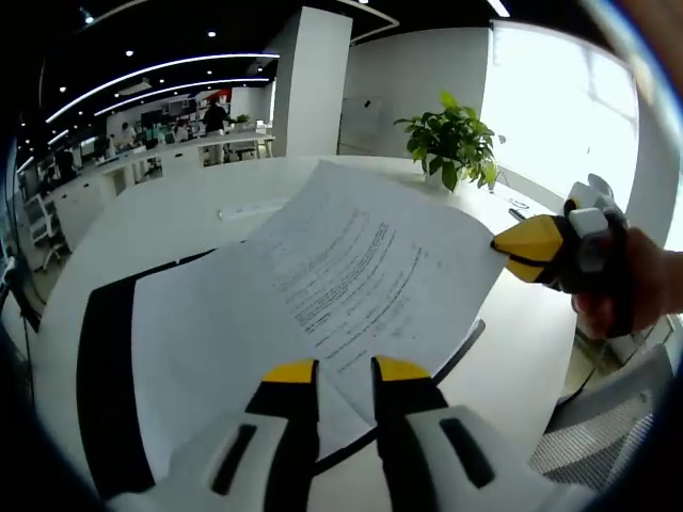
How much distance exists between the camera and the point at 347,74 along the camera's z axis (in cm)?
281.9

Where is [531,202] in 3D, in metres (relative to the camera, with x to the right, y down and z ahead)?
(1.306, -0.376, 1.126)

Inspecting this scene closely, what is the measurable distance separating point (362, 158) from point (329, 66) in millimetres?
2129

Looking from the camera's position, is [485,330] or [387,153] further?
[387,153]

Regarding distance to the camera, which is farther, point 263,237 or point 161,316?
point 263,237

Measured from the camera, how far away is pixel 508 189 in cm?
128.6

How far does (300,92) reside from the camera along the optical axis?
213.6cm

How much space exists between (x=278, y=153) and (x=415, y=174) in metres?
2.360

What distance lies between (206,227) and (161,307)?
0.207m

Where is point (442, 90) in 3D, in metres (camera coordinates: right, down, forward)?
(1.141, -1.936, 1.904)

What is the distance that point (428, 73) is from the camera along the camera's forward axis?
192.3cm

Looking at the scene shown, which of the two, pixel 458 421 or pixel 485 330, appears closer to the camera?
pixel 458 421

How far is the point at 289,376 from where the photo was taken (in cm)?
8.6

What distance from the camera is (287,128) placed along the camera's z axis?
2353 millimetres

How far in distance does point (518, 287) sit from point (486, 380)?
0.222 m

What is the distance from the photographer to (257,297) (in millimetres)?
234

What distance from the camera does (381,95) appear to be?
2.536 meters
